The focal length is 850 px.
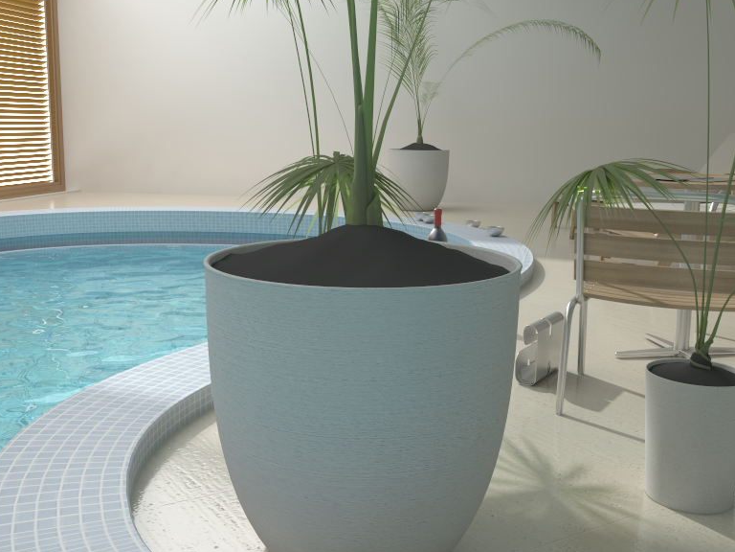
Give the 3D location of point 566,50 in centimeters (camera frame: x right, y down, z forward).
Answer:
(220, -251, 948)

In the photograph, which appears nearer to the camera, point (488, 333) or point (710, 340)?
point (488, 333)

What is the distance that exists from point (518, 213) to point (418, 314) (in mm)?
7644

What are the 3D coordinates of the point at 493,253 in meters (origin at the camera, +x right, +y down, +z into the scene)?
(0.28, -0.05, 1.91)

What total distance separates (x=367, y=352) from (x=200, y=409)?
4.50 ft

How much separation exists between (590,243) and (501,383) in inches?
47.9

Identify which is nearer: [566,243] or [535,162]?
[566,243]

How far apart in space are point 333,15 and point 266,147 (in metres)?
1.76

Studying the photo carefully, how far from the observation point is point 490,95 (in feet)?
31.9

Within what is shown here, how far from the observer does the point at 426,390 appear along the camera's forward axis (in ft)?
5.01

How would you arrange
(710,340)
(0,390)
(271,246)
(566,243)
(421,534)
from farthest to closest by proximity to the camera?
(566,243)
(0,390)
(710,340)
(271,246)
(421,534)

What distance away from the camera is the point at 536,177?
32.1 feet

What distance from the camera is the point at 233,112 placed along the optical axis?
10.4 meters

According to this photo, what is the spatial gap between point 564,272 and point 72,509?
4.07 meters

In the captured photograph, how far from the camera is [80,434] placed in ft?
7.56

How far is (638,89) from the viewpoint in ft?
30.8

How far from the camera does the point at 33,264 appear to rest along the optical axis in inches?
275

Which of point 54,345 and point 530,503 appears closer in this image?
point 530,503

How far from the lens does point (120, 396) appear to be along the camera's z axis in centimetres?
263

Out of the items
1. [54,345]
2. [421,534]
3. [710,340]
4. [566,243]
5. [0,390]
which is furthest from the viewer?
[566,243]

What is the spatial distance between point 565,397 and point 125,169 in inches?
353

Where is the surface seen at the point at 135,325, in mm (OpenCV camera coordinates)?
(-1364, 290, 4948)

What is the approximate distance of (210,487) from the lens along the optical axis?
7.15ft
